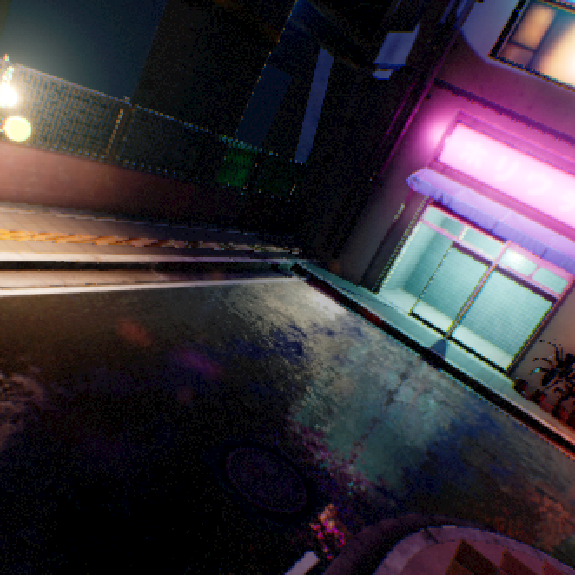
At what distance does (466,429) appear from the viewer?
35.0ft

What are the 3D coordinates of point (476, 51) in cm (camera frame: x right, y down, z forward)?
(480, -594, 1479)

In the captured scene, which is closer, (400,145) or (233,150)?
(400,145)

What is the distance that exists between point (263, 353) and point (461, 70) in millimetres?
9978

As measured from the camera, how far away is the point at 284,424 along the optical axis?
25.0 feet

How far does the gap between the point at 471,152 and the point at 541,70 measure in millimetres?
2533

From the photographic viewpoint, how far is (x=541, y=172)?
46.6ft

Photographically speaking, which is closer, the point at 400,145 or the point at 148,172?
the point at 148,172

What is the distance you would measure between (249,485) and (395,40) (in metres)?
14.9

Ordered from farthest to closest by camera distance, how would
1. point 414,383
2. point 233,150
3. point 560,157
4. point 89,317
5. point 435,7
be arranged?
1. point 233,150
2. point 435,7
3. point 560,157
4. point 414,383
5. point 89,317

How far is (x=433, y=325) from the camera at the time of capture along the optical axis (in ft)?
52.1

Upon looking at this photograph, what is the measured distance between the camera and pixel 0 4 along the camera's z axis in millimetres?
20888

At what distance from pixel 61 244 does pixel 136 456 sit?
15.7 feet

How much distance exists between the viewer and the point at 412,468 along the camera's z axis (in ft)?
27.0

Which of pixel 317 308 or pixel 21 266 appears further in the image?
pixel 317 308

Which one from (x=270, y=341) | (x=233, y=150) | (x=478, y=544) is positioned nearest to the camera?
(x=478, y=544)

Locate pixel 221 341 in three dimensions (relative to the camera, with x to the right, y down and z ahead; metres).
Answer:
(-1.11, 0.93, 9.12)

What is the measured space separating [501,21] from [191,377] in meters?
12.4

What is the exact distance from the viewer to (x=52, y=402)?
5.77 m

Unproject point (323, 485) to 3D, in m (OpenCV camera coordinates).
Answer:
(0.44, 2.47, 6.73)

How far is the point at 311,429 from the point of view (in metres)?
7.84

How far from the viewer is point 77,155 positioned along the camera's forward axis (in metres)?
10.2

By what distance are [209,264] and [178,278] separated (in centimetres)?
135
